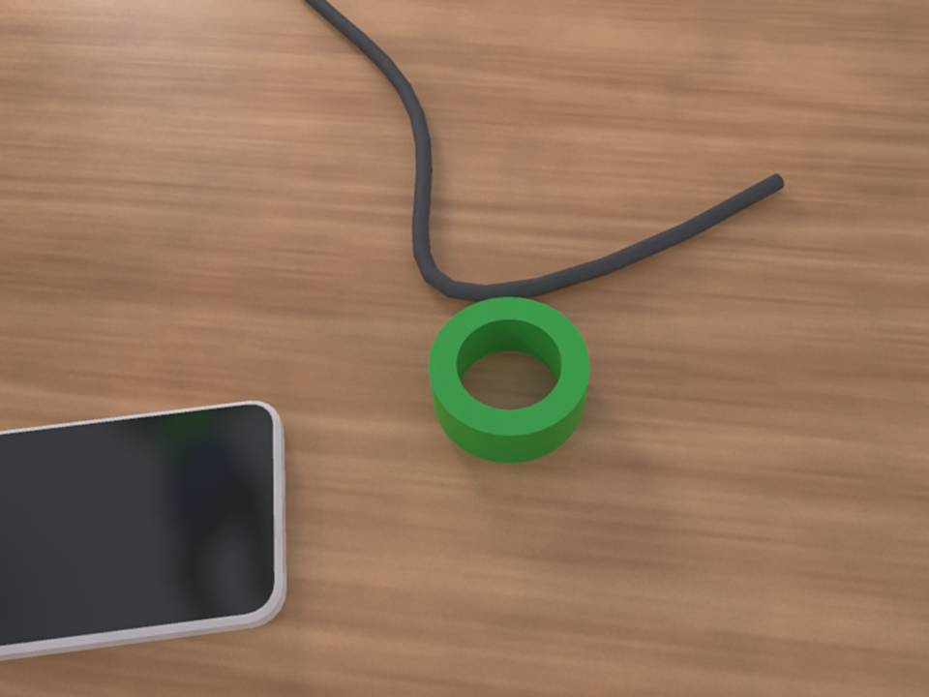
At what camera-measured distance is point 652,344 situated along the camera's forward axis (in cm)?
30.0

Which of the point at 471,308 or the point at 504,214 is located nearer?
the point at 471,308

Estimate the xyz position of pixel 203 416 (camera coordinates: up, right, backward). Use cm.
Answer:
(-2.1, -8.1, -28.2)

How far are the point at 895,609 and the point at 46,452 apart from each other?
0.823ft

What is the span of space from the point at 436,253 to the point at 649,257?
7.5cm

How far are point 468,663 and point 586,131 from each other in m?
0.204

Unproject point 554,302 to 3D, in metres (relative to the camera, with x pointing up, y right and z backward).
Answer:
(0.016, 0.030, -0.310)

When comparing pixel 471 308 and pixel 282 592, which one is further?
pixel 471 308

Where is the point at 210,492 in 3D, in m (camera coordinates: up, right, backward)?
(-0.042, -0.075, -0.269)

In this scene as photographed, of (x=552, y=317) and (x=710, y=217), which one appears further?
(x=710, y=217)

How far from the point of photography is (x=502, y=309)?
0.940 feet

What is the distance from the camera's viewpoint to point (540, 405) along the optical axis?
26.8 cm

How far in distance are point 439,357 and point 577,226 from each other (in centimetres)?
8.3

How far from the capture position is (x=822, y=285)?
1.016ft

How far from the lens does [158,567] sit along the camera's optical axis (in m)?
0.257

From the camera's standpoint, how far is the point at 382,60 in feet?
1.209

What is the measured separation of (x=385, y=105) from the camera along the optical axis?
364mm

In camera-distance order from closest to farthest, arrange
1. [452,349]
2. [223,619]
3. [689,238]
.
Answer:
1. [223,619]
2. [452,349]
3. [689,238]

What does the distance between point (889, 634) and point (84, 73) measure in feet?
1.181

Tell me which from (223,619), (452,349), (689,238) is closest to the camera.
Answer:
(223,619)

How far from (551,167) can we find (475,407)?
0.382 ft

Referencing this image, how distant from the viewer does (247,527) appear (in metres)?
0.263

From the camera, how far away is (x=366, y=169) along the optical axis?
34.5 cm
